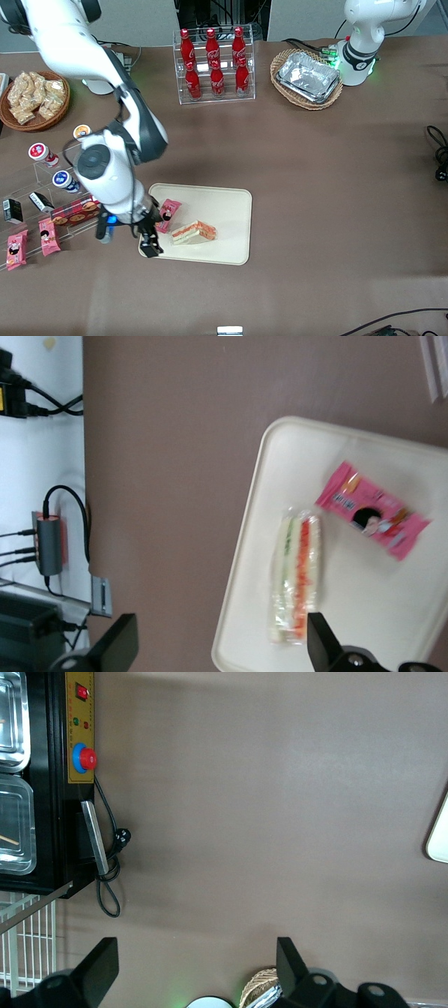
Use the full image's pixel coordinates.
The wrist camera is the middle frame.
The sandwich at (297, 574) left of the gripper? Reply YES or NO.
NO

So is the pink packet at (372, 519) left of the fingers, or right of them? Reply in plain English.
Right, as far as I can tell.

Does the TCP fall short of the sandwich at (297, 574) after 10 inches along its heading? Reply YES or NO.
NO

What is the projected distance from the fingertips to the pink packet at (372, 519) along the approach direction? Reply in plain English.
The pink packet at (372, 519): 6.3 inches.

